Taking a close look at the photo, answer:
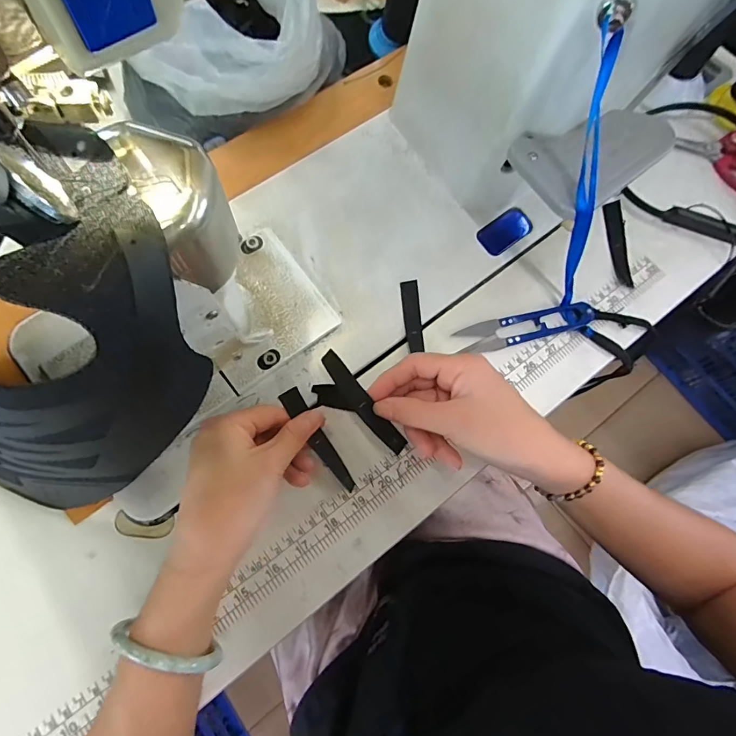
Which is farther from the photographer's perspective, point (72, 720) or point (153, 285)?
point (72, 720)

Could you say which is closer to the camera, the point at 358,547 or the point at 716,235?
the point at 358,547

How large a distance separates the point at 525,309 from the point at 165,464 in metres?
0.317

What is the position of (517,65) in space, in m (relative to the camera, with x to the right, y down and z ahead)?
(0.089, -0.181, 0.265)

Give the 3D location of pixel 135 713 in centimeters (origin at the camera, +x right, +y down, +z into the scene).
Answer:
(-12.1, 18.0, 20.5)

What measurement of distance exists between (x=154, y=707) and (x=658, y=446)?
149.7 cm

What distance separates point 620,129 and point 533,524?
0.400 metres

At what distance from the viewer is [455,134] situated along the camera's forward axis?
0.338 metres

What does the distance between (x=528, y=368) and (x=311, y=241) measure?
20.8 centimetres

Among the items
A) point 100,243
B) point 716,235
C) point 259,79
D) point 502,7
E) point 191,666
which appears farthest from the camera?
point 716,235

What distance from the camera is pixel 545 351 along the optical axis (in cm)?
35.5

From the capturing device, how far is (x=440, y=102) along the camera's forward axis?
13.05 inches

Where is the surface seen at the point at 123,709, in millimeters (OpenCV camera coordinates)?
(-125, 175, 201)

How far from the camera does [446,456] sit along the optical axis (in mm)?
281

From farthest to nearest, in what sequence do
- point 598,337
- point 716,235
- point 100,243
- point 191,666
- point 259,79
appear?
point 716,235 → point 598,337 → point 259,79 → point 191,666 → point 100,243

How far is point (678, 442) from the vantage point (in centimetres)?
132.9

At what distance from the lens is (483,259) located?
0.380m

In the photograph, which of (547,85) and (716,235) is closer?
(547,85)

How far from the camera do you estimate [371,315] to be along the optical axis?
0.349 m

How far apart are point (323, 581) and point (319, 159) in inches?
13.47

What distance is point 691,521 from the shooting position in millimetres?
301

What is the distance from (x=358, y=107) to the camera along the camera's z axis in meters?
0.401

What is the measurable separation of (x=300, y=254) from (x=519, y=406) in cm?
21.0
